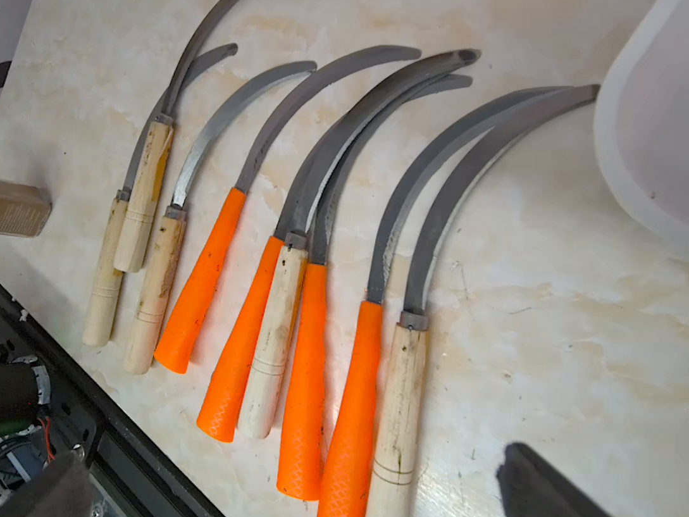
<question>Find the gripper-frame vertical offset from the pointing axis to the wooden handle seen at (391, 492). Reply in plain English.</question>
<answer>In the gripper frame, the vertical correction needed to align with the wooden handle seen at (391, 492) is 15.8 cm down.</answer>
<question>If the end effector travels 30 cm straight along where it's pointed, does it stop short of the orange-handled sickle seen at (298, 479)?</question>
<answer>No.</answer>
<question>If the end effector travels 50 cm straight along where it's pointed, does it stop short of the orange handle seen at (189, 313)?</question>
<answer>No.</answer>
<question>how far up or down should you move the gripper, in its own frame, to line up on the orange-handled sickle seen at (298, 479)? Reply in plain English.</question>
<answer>The up/down move of the end effector in its own frame that lines it up with the orange-handled sickle seen at (298, 479) is 17.7 cm down.</answer>
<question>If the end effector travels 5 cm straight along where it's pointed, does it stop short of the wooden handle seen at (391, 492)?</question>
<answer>Yes.</answer>
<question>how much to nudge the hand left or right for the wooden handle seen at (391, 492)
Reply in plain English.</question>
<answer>Centering the tool tip on the wooden handle seen at (391, 492) calls for a sideways translation of 5.7 cm right.</answer>
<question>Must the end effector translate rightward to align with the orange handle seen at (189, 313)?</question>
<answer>No.</answer>
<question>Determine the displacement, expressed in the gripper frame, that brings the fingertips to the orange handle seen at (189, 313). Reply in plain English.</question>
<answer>In the end effector's own frame, reaching the orange handle seen at (189, 313) takes a move of 8.9 cm left, 11.9 cm down and 21.8 cm forward.</answer>
